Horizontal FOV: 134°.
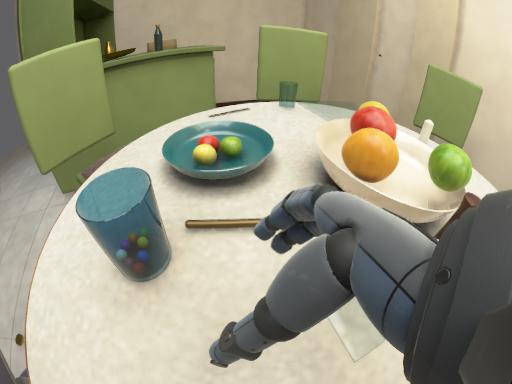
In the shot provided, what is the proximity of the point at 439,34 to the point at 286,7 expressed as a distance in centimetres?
227.4

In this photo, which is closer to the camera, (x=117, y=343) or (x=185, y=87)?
(x=117, y=343)

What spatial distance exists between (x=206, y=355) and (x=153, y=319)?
82 millimetres

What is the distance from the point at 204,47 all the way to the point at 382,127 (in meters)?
1.40

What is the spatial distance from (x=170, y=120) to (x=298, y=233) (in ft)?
5.46

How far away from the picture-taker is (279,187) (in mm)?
444

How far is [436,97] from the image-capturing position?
0.96m

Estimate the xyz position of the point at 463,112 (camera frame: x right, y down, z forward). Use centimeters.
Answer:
(128.6, -49.3, 85.6)

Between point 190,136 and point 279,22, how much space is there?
3120 millimetres

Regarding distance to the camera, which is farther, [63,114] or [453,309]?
[63,114]

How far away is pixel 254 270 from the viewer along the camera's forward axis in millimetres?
294

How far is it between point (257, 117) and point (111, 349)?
767 mm

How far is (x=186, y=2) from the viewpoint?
1.97 metres

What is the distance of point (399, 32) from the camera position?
1.40 m

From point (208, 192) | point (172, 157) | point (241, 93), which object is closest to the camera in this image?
point (208, 192)

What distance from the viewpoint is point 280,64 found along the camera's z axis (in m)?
1.06

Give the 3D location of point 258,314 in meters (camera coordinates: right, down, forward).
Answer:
(0.001, 0.050, 0.080)

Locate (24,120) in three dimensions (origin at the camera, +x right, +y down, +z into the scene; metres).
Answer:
(-0.806, -0.249, 0.423)

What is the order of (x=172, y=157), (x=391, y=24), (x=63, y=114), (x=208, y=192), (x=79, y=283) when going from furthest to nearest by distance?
(x=391, y=24) > (x=63, y=114) > (x=172, y=157) > (x=208, y=192) > (x=79, y=283)

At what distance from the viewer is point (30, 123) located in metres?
0.45

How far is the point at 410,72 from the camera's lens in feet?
4.67

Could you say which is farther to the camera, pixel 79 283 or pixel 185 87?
pixel 185 87

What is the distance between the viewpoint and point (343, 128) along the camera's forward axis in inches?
21.65
